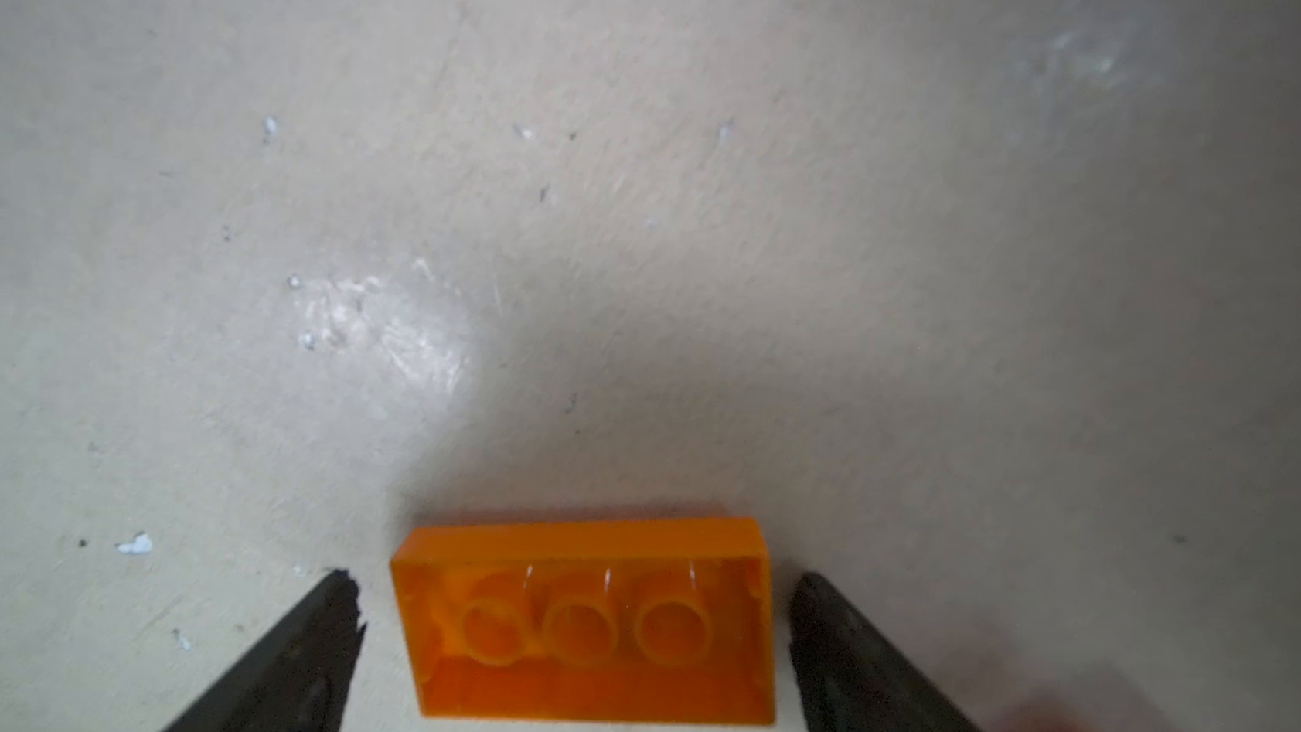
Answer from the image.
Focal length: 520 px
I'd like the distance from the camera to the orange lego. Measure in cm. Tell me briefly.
In camera coordinates, the orange lego has a depth of 9.3 cm.
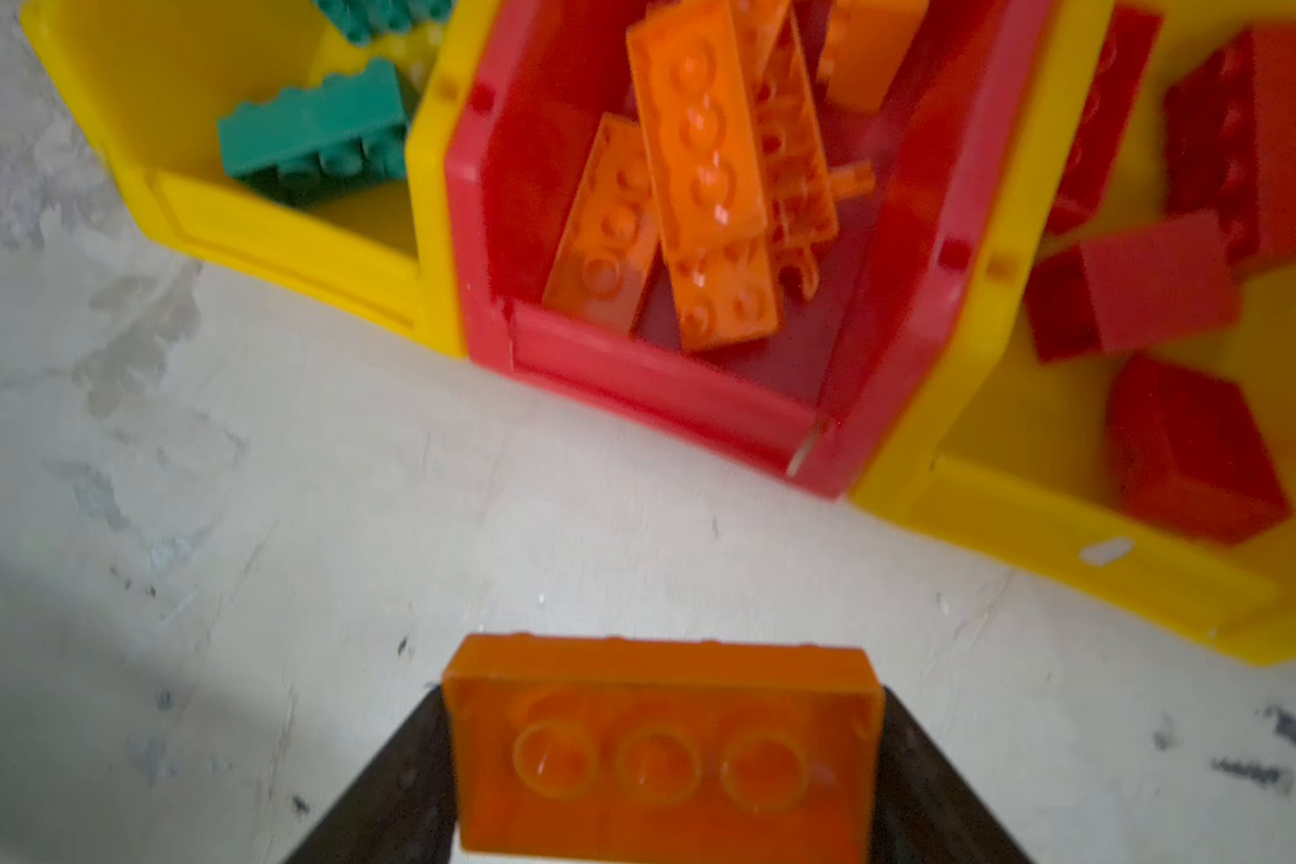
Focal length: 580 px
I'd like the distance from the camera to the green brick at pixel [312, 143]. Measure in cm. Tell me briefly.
In camera coordinates, the green brick at pixel [312, 143] has a depth of 18.8 cm.
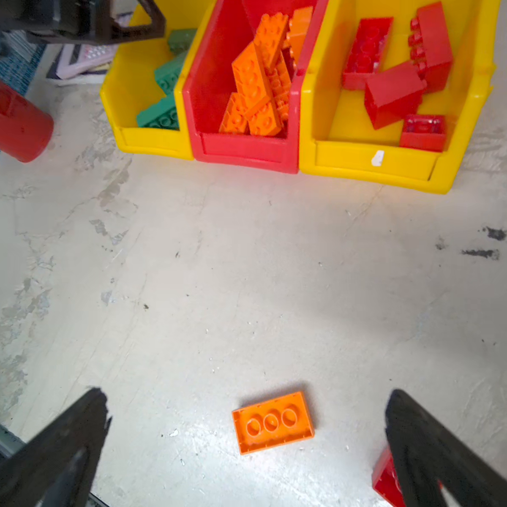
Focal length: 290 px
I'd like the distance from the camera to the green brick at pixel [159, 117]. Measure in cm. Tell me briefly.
In camera coordinates, the green brick at pixel [159, 117] has a depth of 35.6 cm.
